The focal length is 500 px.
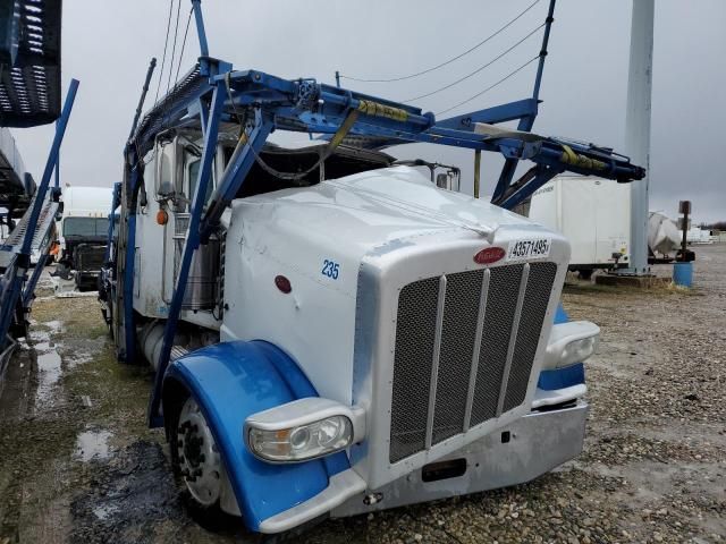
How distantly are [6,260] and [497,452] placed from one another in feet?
17.0

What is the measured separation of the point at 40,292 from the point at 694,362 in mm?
15416

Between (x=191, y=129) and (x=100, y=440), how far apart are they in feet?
8.69

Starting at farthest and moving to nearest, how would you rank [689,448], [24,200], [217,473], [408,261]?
[24,200] → [689,448] → [217,473] → [408,261]

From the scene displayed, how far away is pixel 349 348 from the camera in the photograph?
2336 millimetres

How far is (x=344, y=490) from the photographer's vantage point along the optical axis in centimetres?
223

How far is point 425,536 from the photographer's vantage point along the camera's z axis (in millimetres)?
2816

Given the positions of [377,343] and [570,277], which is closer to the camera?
[377,343]

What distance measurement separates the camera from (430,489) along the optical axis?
2719mm

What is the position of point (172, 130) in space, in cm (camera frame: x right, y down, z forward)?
(-146, -109, 387)

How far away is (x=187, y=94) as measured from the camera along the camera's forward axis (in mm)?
3418

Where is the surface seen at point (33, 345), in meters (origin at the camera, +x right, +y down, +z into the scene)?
(-5.01, 1.11, 7.63)

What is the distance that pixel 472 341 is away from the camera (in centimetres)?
252

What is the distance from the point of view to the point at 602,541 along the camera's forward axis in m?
2.85

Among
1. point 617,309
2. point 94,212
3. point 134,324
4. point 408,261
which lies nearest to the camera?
point 408,261

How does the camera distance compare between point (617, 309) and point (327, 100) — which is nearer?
point (327, 100)

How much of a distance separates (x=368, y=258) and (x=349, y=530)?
5.40 ft

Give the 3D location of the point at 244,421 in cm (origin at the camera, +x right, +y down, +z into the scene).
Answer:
(-53, 67, 226)

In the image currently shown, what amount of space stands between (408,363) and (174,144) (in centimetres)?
254

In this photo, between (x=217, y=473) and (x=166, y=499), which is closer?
(x=217, y=473)

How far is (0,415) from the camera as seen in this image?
473 cm

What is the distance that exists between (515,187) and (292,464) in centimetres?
304

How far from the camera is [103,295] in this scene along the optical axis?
25.9ft
